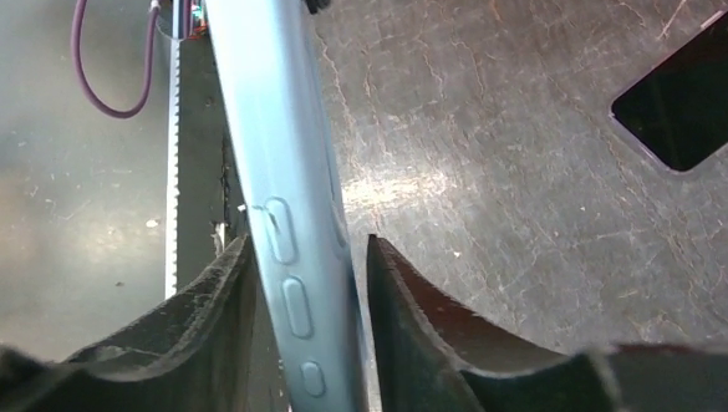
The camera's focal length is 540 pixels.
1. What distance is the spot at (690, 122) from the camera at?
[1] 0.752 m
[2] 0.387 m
2
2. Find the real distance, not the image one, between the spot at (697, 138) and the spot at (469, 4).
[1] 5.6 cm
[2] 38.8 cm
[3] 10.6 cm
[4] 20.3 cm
4
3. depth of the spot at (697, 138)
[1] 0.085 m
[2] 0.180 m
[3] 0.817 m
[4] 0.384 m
4
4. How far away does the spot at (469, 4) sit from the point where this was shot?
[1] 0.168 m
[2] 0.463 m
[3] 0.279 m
2
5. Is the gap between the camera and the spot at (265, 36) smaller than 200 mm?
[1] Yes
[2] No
1
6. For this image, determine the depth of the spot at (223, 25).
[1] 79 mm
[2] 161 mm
1
